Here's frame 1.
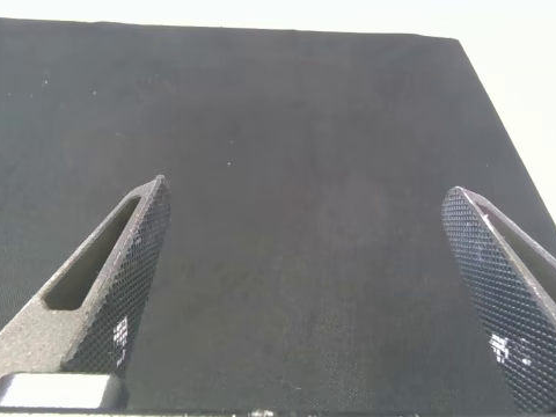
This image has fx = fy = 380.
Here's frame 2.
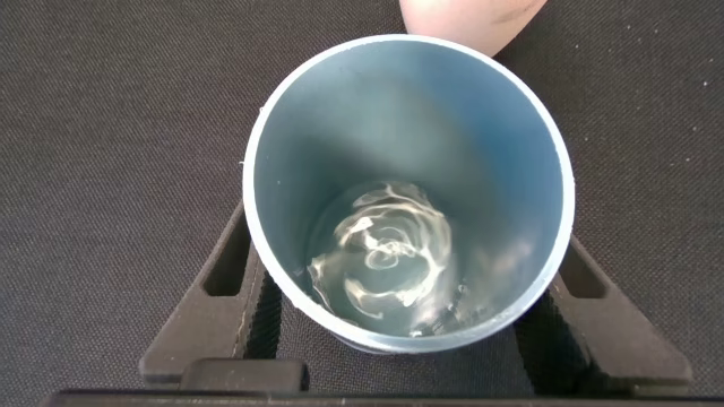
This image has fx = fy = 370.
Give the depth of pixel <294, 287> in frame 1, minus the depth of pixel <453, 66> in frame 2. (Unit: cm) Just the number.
23

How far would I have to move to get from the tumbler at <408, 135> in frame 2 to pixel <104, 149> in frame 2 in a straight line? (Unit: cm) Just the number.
17

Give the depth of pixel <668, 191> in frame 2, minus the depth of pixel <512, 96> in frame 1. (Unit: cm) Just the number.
-37

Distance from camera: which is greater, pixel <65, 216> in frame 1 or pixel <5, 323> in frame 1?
pixel <65, 216> in frame 1

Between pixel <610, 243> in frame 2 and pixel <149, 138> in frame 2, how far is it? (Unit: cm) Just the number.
24

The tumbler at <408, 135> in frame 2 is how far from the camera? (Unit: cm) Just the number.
13

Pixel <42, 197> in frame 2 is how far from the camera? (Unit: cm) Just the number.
19

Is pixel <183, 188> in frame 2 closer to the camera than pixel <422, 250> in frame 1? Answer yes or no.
yes

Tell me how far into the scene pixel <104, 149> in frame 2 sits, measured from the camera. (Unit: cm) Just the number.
20

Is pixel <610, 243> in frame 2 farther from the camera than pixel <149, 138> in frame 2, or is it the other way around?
pixel <149, 138> in frame 2

